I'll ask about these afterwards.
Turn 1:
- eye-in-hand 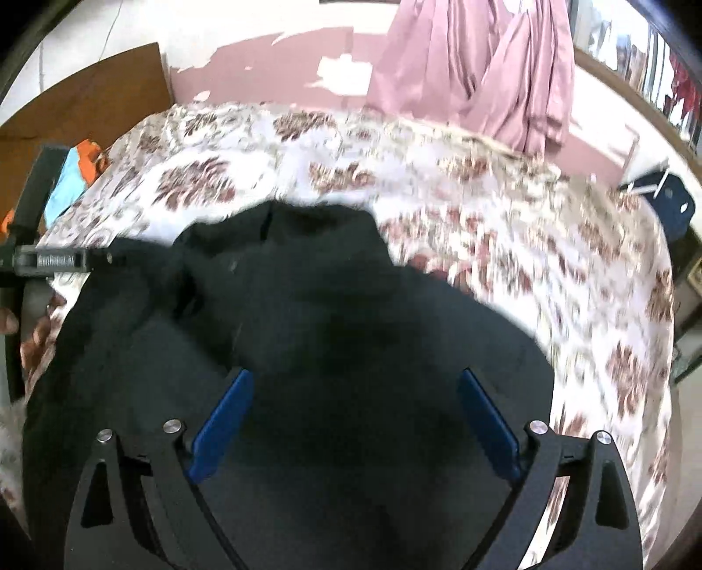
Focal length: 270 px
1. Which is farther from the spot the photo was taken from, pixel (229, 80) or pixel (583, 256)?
Pixel (229, 80).
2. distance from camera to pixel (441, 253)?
273 millimetres.
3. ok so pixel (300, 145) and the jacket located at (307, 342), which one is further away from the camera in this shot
Pixel (300, 145).
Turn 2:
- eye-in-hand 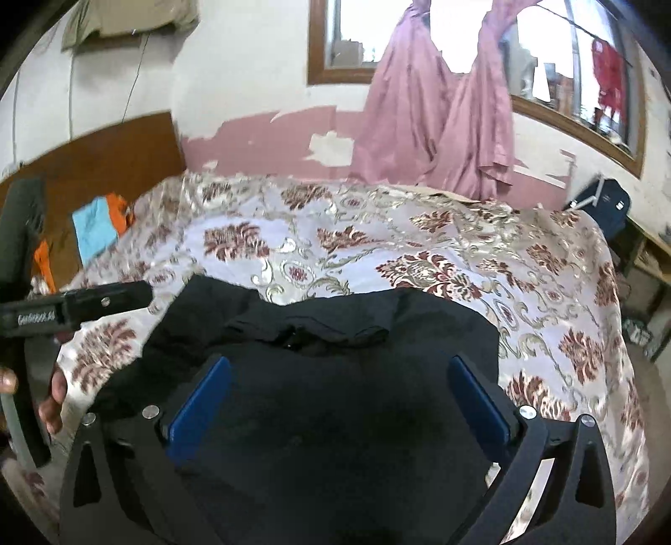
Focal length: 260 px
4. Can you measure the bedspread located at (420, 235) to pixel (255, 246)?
434 millimetres.
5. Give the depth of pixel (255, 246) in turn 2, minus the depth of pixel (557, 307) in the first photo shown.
251 millimetres.
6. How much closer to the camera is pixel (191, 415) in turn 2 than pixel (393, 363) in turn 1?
105 millimetres.
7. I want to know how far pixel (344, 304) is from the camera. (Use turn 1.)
213 millimetres.
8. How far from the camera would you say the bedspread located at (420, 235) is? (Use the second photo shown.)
683 millimetres.
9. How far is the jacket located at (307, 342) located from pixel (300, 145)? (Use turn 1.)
517 millimetres.
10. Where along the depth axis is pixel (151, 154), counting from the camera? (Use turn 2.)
997 millimetres.
